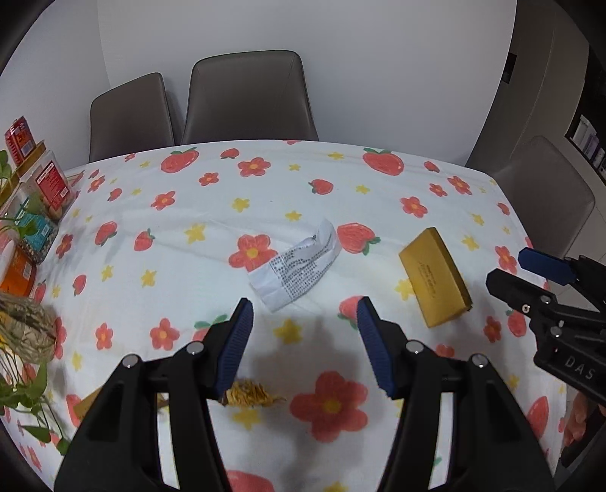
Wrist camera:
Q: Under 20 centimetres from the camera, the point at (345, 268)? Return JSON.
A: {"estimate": false}
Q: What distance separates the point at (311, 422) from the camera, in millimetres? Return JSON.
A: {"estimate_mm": 158}
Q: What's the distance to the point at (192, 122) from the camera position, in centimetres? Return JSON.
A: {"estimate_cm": 65.9}
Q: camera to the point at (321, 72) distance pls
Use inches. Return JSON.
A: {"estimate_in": 26.4}
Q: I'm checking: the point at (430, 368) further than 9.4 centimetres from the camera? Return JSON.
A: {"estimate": false}
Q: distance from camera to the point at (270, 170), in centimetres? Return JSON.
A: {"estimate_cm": 34.8}
